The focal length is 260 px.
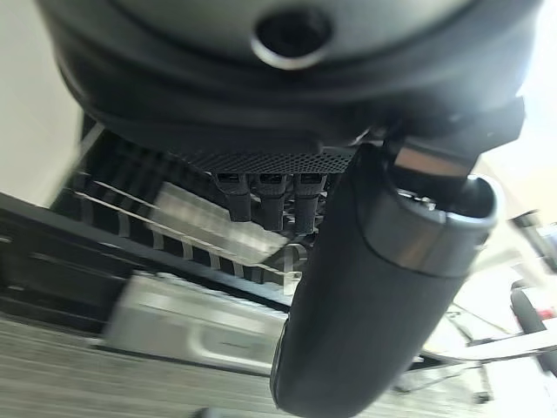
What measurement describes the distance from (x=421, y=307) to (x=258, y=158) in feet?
0.225

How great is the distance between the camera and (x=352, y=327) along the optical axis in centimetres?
6.7

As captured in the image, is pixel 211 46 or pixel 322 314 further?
pixel 322 314

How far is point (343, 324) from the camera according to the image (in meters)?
0.067

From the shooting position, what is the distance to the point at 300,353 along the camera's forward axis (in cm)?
7.8

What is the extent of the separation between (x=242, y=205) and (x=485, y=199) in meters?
0.135

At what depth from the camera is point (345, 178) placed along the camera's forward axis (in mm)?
63

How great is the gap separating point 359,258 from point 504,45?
44 mm

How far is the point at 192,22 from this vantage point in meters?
0.039

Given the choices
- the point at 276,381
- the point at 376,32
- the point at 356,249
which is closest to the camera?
the point at 376,32

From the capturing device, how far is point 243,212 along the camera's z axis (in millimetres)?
176

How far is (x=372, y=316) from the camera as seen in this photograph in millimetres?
64

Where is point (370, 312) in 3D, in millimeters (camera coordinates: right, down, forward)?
(20, 22, 64)

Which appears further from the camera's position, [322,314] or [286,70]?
[322,314]

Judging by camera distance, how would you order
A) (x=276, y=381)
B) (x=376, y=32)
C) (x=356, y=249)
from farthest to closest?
(x=276, y=381) → (x=356, y=249) → (x=376, y=32)

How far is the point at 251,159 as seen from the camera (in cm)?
9.7

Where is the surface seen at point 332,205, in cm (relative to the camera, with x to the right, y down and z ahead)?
(1.1, -0.4, 6.6)

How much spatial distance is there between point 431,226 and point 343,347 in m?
0.040

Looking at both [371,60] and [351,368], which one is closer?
[371,60]

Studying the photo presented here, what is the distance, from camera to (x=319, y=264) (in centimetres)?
6.8

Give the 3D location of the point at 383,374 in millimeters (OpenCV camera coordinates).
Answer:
(26, 43, 73)

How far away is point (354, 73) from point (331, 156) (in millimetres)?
48
